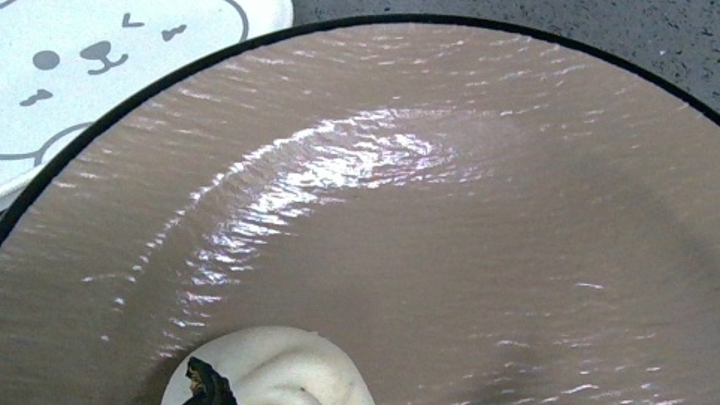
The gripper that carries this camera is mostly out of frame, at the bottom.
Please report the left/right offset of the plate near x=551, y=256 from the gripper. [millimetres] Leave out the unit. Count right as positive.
+28
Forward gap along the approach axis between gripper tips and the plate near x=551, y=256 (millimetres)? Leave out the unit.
76
